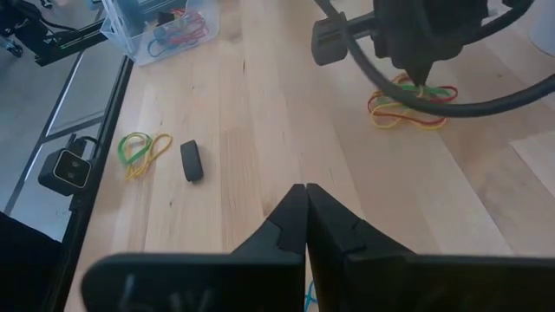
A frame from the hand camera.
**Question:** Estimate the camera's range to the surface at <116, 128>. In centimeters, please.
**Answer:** 45.3 cm

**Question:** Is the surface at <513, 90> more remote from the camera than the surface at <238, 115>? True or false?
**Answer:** false

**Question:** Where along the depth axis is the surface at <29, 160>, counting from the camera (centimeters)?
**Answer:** 193.8 cm

